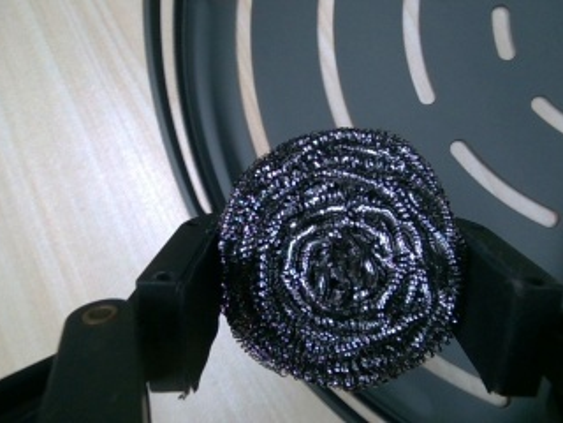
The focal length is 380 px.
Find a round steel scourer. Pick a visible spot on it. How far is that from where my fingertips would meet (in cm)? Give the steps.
Where the fingertips would meet: at (321, 233), depth ~ 11.2 cm
Round steel scourer: at (342, 249), depth ~ 6.8 cm
Forward = object depth - fingertip depth = 6.8 - 11.2 = -4.4 cm
Right of the fingertips ~ 0.0 cm
Down from the fingertips ~ 0.0 cm
Distance = sqrt(forward**2 + right**2 + down**2) = sqrt((-4.4)**2 + 0.0**2 + 0.0**2) = 4.4 cm
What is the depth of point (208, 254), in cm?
7.7
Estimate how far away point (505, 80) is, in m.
0.173
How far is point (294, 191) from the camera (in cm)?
7.2
